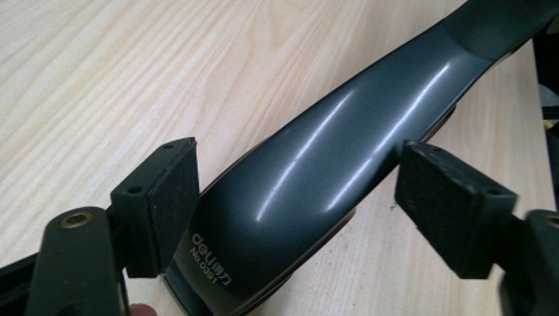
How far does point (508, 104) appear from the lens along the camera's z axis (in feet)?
0.85

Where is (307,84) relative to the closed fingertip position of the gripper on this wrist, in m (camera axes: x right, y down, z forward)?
(0.011, -0.061, 0.100)

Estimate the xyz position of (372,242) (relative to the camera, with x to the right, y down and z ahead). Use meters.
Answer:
(0.055, 0.050, 0.165)

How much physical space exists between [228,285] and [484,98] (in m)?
0.28

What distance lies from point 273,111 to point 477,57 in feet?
0.38

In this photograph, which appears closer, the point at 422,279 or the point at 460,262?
the point at 460,262

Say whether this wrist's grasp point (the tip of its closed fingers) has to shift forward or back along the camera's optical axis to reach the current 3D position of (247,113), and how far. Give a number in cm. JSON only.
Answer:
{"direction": "forward", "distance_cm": 7.6}

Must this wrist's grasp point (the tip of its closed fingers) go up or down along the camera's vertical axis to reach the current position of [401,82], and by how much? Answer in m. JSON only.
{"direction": "up", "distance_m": 0.036}

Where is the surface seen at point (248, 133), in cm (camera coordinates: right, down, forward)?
(-1.9, -1.5, 18.1)

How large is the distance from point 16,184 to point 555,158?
407 mm

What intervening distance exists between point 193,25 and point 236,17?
37mm

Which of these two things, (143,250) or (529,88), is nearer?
(143,250)

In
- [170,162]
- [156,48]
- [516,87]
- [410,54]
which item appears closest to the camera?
[170,162]

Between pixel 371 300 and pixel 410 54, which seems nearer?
pixel 410 54

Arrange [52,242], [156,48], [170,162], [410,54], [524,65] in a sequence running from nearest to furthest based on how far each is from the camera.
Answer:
1. [52,242]
2. [170,162]
3. [410,54]
4. [156,48]
5. [524,65]

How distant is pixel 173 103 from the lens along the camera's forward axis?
180mm

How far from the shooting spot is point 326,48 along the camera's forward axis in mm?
237

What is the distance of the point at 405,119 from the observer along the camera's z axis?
0.10 metres

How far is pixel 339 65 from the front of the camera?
23.0 centimetres

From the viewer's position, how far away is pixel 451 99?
0.13m

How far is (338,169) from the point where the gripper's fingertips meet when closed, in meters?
0.02

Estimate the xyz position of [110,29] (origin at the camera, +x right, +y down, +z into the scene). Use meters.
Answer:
(-0.117, -0.089, 0.196)

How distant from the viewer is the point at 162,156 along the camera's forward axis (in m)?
0.09

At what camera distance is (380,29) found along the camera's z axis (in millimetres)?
265

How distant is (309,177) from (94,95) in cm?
15.1

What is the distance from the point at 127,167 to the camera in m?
0.15

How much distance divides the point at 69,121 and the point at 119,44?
67 millimetres
